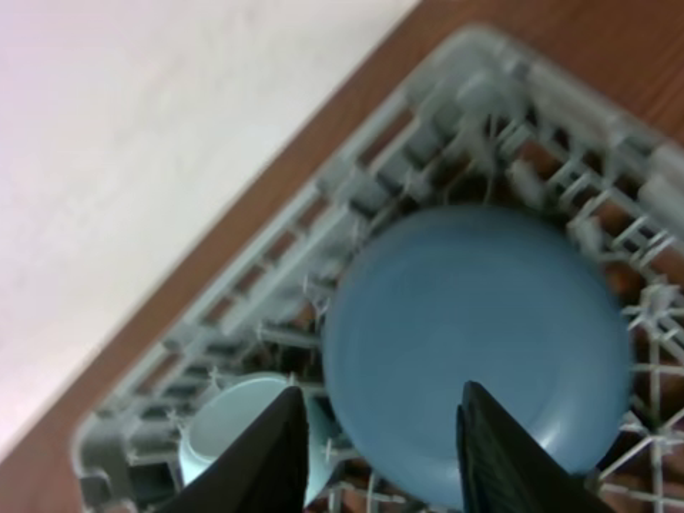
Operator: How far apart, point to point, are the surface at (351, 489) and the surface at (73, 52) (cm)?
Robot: 40.5
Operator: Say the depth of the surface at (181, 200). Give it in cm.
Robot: 51.2
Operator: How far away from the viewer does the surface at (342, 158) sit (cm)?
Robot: 35.3
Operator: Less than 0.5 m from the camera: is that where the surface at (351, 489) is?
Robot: Yes
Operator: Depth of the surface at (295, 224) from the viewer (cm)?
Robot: 38.2
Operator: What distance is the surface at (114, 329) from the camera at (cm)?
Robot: 59.9
